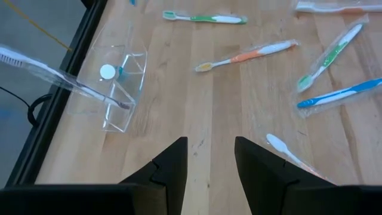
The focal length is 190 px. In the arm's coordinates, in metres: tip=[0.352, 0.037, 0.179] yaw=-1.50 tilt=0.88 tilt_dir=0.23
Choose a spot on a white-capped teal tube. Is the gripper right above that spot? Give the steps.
White-capped teal tube: pixel (109, 72)
Going straight down, the gripper lands at: (225, 187)
Offset right in the image ≈ -0.155 m
Offset up in the image ≈ 0.154 m
Image right, in the arm's axes = (cos(yaw), sin(yaw)) = (cos(-1.50), sin(-1.50)) = (0.071, -0.997)
Image up, in the arm's axes = (-sin(yaw), cos(yaw)) = (0.997, 0.071)
Move = offset right × image right + offset up × image up = -0.155 × (0.071, -0.997) + 0.154 × (0.997, 0.071) = (0.143, 0.165) m
New position = tip + move = (0.352, 0.037) + (0.143, 0.165) = (0.495, 0.202) m
Distance to move = √(0.143² + 0.165²) = 0.218 m
Lined up (within 0.02 m)? 0.218 ≥ 0.02, so no
